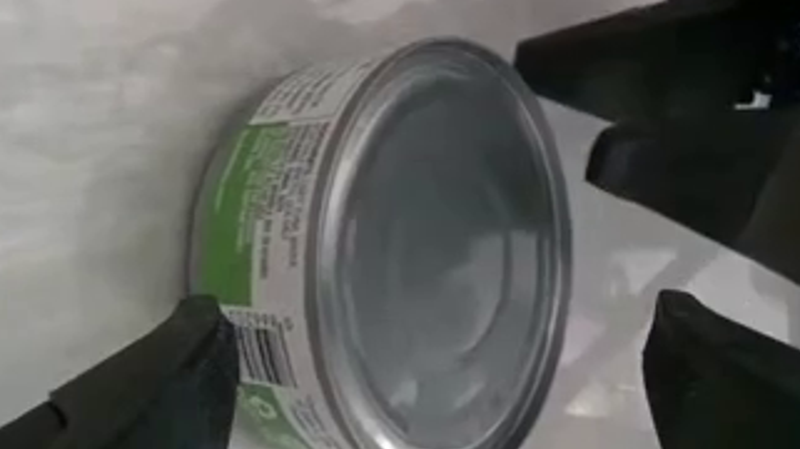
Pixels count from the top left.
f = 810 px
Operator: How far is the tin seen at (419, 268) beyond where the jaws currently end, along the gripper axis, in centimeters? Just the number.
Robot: 3.4
